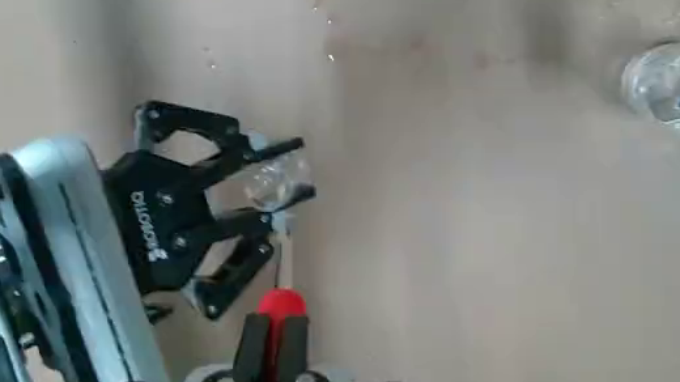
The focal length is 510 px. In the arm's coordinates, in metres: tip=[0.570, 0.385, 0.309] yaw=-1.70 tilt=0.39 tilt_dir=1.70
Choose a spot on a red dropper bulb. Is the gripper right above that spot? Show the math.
Red dropper bulb: pixel (280, 304)
Spot straight below the gripper: (433, 152)
Offset right in the image ≈ 0.001 m
Offset up in the image ≈ 0.011 m, after correcting for the viewing angle (in raw pixels, the point is below the landing spot)
Image right, in the arm's axes = (cos(yaw), sin(yaw)) = (cos(-1.70), sin(-1.70)) = (-0.129, -0.992)
Image up, in the arm's axes = (-sin(yaw), cos(yaw)) = (0.992, -0.129)
Move = offset right × image right + offset up × image up = 0.001 × (-0.129, -0.992) + 0.011 × (0.992, -0.129) = (0.011, -0.002) m
New position = tip + move = (0.570, 0.385) + (0.011, -0.002) = (0.581, 0.383) m
Length of the move = √(0.011² + (-0.002)²) = 0.011 m
Lined up (within 0.02 m)? 0.011 < 0.02, so yes
